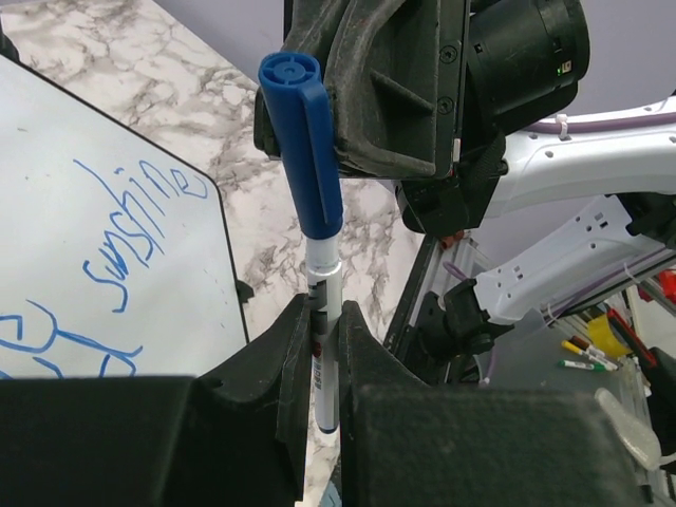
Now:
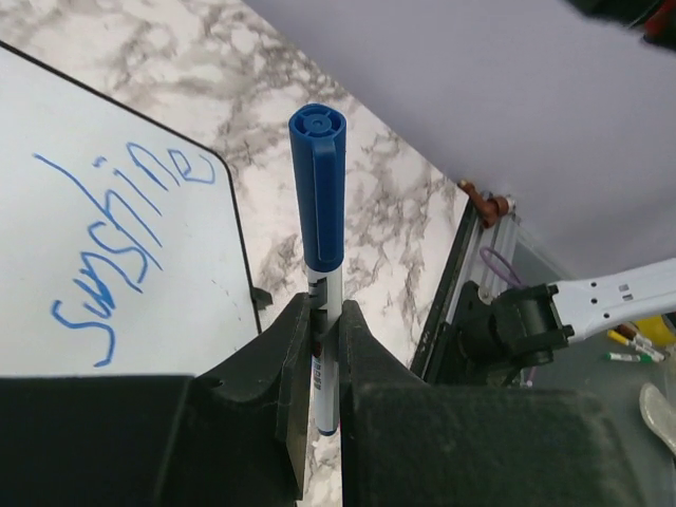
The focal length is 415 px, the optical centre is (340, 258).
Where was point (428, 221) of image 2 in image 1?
[392, 241]
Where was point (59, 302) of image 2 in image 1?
[88, 262]
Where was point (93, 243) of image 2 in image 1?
[113, 226]
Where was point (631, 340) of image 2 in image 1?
[584, 350]
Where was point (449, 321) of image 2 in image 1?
[412, 324]
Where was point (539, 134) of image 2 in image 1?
hidden
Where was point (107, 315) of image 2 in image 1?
[122, 278]
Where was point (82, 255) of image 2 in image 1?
[105, 232]
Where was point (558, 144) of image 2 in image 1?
hidden
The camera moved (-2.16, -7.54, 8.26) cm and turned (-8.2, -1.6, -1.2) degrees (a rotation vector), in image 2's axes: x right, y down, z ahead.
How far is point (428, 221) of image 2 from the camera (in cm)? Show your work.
In image 1: (392, 241)
Lens distortion: small
Without the rotation = (392, 241) rotated by (8.2, 1.6, 1.2) degrees = (406, 182)
Shift in y = 182 - 221 = -39 px
Pixels from centre = 182 - 258 = -76 px
Depth = (focal length · move down - pixels from centre · move ahead) / shift = (415 · (-7.54) - (-76) · 8.26) / (-39) = (-3129.1 - (-627.76)) / (-39) = -2501.34 / (-39) = 64.1 cm
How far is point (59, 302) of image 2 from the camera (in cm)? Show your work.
In image 1: (88, 262)
Lens distortion: small
Without the rotation = (88, 262) rotated by (8.2, 1.6, 1.2) degrees = (102, 198)
Shift in y = 198 - 302 = -104 px
Pixels from centre = 198 - 258 = -60 px
Depth = (focal length · move down - pixels from centre · move ahead) / shift = (415 · (-7.54) - (-60) · 8.26) / (-104) = (-3129.1 - (-495.6)) / (-104) = -2633.5 / (-104) = 25.3 cm
